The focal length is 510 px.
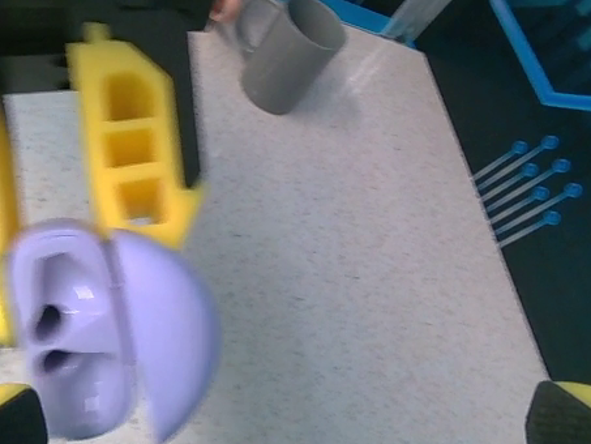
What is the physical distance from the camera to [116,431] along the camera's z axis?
0.365 metres

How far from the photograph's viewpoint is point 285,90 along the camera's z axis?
0.582 meters

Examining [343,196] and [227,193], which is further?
[343,196]

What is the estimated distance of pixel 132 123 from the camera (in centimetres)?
11.1

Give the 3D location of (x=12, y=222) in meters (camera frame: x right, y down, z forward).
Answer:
(-0.063, 0.000, 0.112)

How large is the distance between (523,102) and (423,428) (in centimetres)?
46.7

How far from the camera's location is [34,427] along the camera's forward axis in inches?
3.49

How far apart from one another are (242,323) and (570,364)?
1.387ft

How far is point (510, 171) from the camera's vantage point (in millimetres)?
721

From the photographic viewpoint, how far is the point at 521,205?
0.701 m

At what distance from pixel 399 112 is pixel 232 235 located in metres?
0.381

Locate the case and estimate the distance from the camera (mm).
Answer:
[69,338], 101 mm

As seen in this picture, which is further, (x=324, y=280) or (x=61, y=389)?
(x=324, y=280)

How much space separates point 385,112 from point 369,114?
0.034 metres

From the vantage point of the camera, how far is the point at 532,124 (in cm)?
70.1

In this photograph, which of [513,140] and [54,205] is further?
[513,140]

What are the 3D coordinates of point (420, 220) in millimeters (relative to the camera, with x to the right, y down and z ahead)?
(160, -3, 661)

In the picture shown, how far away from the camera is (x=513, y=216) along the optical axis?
0.711 metres
